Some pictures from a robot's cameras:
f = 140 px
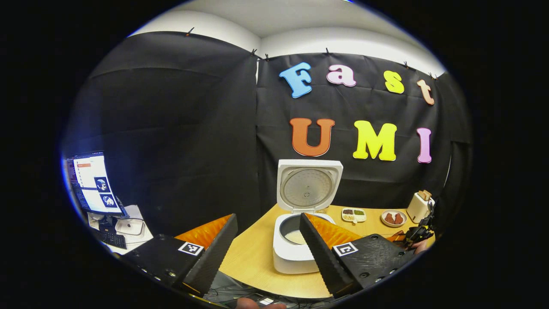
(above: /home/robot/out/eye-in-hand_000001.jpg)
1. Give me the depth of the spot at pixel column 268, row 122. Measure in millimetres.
977
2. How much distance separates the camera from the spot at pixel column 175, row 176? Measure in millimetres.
584
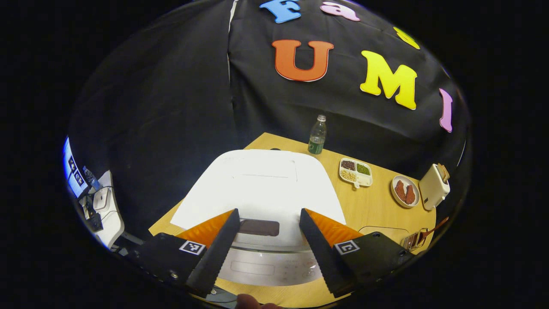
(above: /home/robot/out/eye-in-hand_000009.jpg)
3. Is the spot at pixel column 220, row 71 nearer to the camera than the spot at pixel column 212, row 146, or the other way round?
spot at pixel column 220, row 71
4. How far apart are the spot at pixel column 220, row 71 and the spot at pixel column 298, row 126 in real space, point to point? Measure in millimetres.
560
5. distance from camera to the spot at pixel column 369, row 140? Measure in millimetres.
568
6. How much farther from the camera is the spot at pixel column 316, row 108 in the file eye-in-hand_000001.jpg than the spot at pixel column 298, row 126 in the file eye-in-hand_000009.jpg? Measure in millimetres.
166
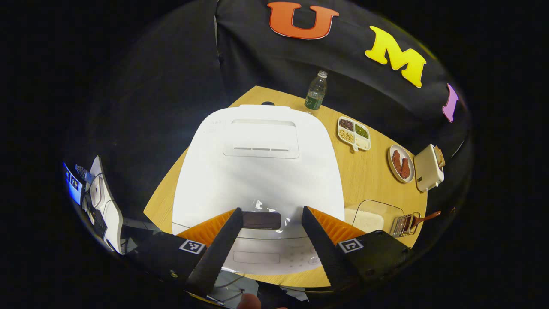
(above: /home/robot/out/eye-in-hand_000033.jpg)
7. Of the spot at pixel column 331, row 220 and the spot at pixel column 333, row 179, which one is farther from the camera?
spot at pixel column 333, row 179
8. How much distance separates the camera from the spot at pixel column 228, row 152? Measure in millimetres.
174
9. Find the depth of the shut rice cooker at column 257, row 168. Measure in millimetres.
166
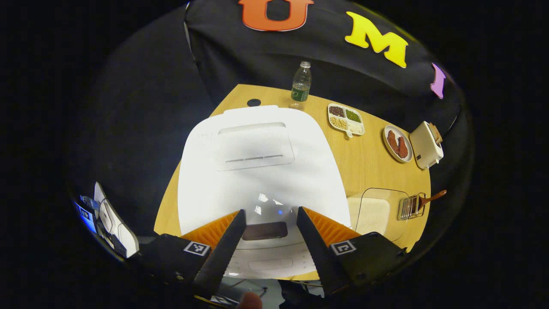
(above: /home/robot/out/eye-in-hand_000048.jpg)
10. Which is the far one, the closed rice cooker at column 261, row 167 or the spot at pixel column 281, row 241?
closed rice cooker at column 261, row 167
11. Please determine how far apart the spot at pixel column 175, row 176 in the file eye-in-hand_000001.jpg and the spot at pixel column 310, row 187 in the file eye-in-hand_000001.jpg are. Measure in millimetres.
660
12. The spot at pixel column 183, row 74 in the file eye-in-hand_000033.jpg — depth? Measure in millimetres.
418
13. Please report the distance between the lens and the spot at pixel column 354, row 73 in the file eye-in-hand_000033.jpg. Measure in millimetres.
403
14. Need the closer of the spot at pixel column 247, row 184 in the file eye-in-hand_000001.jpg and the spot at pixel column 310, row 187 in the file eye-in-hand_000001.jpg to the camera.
spot at pixel column 310, row 187 in the file eye-in-hand_000001.jpg
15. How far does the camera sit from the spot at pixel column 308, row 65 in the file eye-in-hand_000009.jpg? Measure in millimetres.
488
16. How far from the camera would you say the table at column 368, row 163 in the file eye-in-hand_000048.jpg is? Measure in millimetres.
341
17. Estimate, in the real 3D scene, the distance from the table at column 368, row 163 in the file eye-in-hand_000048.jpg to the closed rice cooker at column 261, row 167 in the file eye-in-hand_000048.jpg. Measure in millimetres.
352
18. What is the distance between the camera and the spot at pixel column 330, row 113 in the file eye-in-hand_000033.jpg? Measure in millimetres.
482
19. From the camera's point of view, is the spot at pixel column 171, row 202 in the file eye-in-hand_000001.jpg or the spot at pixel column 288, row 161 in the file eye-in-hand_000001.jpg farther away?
spot at pixel column 171, row 202 in the file eye-in-hand_000001.jpg
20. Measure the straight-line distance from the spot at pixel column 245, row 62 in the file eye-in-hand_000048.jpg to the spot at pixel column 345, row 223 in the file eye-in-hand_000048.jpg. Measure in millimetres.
696
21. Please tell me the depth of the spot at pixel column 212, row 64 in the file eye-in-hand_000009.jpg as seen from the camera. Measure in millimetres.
505
